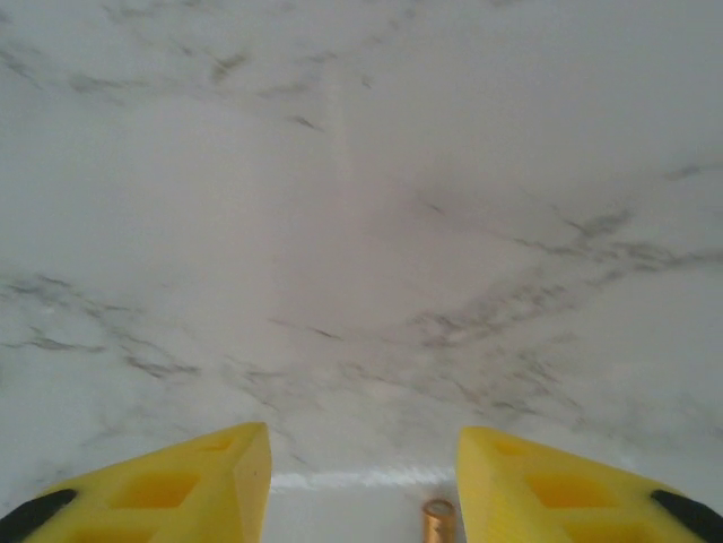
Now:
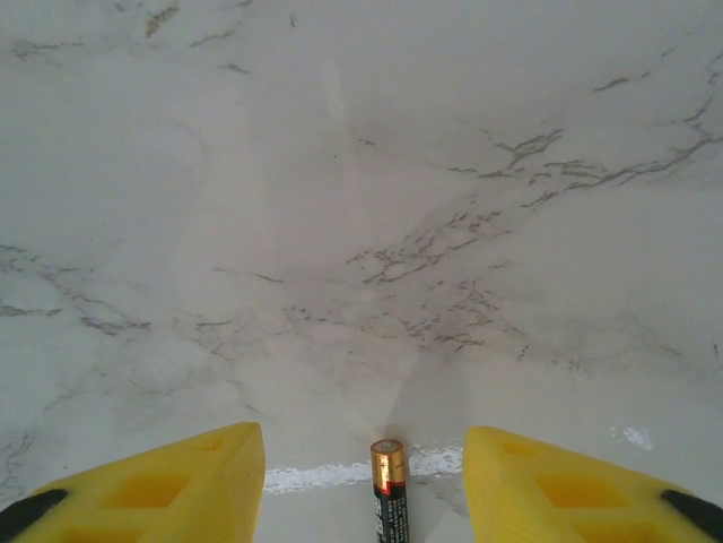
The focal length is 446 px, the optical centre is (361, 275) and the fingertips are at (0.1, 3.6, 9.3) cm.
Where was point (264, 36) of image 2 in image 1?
[336, 94]
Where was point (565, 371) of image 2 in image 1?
[619, 445]
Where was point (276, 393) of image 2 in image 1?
[326, 446]
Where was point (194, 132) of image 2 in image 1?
[258, 183]
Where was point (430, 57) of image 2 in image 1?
[505, 129]
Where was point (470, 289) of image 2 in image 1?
[530, 359]
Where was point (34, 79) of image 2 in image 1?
[92, 114]
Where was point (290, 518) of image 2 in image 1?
out of view
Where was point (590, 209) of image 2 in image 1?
[654, 292]
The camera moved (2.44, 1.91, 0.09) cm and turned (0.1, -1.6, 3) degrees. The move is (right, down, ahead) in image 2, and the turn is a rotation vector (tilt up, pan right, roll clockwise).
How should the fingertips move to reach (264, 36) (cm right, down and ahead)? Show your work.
In image 1: (336, 94)
Lens distortion: small
Corrected for the turn = (336, 94) rotated by (-0.1, 1.6, -3) degrees = (339, 96)
Shift in x = 339 - 264 = 75 px
Pixels from centre = 339 - 361 = -22 px
Depth = (focal length × move right - pixels from centre × move ahead) / shift = (446 × 2.44 - (-22) × 0.09) / 75 = (1088.24 - (-1.98)) / 75 = 1090.22 / 75 = 14.5 cm
Right of the camera = (x - centre x) × depth / focal length = (264 - 361) × 14.5 / 446 = -3.2 cm
Down from the camera = (y - centre y) × depth / focal length = (36 - 275) × 14.5 / 446 = -7.8 cm
Offset = (right, down, depth) - fingertips = (-3.2, -7.8, 14.5) - (0.1, 3.6, 9.3) = (-3.3, -11.4, 5.2) cm
If I closed now, would that point be between the fingertips? no
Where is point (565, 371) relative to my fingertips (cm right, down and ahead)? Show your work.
In image 1: (619, 445)
Lens distortion: small
Corrected for the turn = (619, 445) rotated by (-0.1, 1.6, -3) degrees = (645, 434)
Shift in x = 645 - 565 = 80 px
Pixels from centre = 645 - 361 = 284 px
Depth = (focal length × move right - pixels from centre × move ahead) / shift = (446 × 2.44 - 284 × 0.09) / 80 = (1088.24 - 25.56) / 80 = 1062.68 / 80 = 13.3 cm
Right of the camera = (x - centre x) × depth / focal length = (565 - 361) × 13.3 / 446 = 6.1 cm
Down from the camera = (y - centre y) × depth / focal length = (371 - 275) × 13.3 / 446 = 2.9 cm
Offset = (right, down, depth) - fingertips = (6.1, 2.9, 13.3) - (0.1, 3.6, 9.3) = (6.0, -0.7, 4.0) cm
If I closed now, would that point be between the fingertips? no
